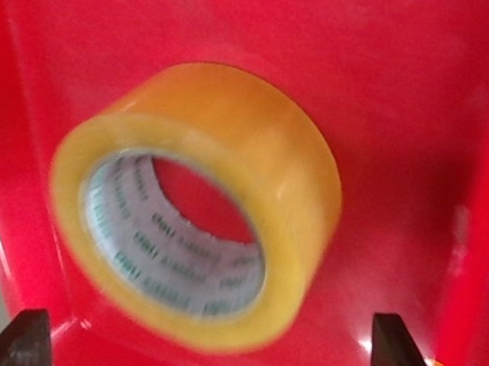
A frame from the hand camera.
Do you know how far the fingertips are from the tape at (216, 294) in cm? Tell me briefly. It's 7.6 cm.
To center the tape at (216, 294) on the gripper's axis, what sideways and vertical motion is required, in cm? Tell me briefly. Move the gripper 0.5 cm left and 2.2 cm down.
